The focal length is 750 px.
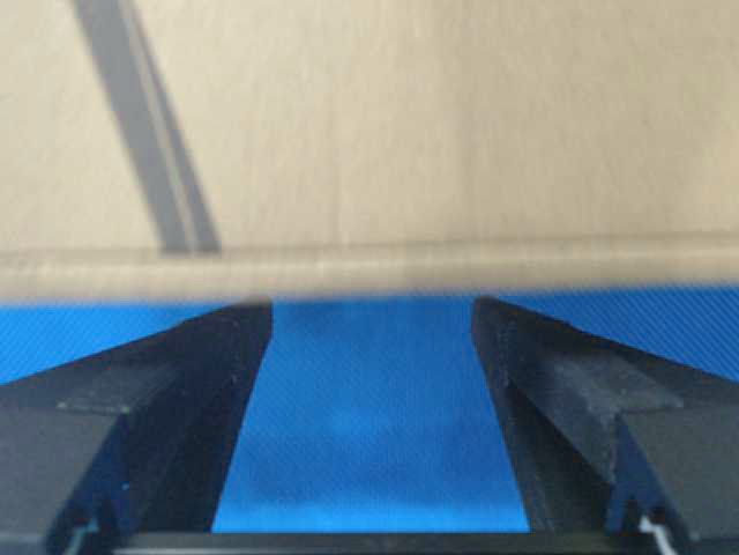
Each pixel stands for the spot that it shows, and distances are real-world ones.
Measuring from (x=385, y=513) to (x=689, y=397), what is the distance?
0.107 metres

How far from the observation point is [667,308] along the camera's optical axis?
0.181 metres

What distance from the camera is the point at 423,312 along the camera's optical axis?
0.179 metres

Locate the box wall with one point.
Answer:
(371, 272)

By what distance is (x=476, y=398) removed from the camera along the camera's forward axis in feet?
0.598

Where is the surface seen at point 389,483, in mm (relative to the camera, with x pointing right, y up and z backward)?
(6, -48, -184)

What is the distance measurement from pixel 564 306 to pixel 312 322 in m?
0.061

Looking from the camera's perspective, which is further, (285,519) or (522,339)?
(285,519)

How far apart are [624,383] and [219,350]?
64 mm

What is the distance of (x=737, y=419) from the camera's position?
88 millimetres

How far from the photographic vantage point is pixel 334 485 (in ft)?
0.603

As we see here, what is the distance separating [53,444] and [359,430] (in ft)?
0.352

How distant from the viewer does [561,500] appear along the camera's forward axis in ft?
0.393

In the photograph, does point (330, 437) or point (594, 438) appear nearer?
point (594, 438)

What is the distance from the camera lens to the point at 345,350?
0.590 feet

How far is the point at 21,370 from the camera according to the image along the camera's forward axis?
7.06 inches

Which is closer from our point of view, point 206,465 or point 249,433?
point 206,465

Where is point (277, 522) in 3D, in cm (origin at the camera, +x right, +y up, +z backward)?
(-2.1, -5.7, -18.4)
